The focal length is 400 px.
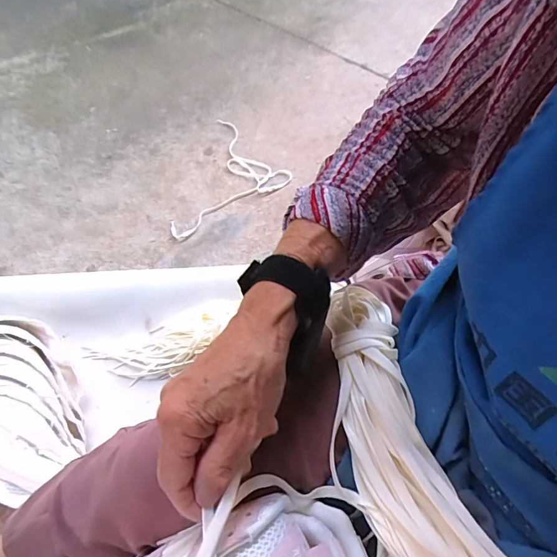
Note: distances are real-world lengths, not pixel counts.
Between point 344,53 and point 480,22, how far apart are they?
1.495 metres

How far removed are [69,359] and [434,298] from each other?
0.646 meters

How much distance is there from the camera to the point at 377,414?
0.983 ft

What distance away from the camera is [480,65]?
24.2cm

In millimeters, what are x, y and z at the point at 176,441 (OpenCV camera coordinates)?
(-58, 93, 230)

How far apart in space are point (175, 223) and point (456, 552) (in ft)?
2.736

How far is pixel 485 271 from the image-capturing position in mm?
250

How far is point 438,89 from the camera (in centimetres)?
27.1

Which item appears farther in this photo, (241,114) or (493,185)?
(241,114)

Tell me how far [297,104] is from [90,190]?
2.275 feet

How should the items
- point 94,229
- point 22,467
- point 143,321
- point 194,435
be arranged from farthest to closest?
point 94,229 → point 143,321 → point 22,467 → point 194,435

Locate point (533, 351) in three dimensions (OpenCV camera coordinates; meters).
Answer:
(0.142, 0.040, 0.226)

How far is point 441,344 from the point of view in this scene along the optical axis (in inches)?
13.11

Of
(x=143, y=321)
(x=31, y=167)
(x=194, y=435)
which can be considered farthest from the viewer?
(x=31, y=167)

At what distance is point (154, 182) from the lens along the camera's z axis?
3.434ft

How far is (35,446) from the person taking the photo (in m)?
0.488

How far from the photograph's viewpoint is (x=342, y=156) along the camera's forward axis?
0.293m

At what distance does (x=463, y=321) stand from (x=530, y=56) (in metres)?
0.176

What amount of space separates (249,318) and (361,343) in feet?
0.351

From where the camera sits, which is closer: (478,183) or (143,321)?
(478,183)

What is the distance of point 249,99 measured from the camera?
130.1cm

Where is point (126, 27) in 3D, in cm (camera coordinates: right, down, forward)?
(-73.4, -121.6, 195.4)
